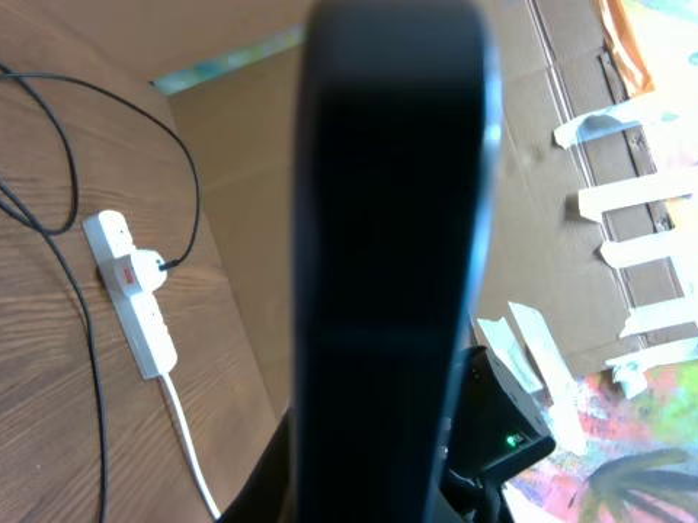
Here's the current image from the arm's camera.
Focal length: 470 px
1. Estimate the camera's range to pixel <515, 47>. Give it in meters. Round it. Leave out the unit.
0.92
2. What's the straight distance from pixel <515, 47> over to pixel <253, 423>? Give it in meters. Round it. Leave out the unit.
0.86
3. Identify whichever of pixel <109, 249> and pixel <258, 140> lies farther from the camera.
pixel <258, 140>
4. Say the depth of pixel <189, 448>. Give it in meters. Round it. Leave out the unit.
0.59
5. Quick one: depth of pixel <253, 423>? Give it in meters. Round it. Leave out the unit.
0.85
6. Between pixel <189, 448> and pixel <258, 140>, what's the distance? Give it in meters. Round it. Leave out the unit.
0.62
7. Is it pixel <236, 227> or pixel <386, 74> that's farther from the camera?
pixel <236, 227>
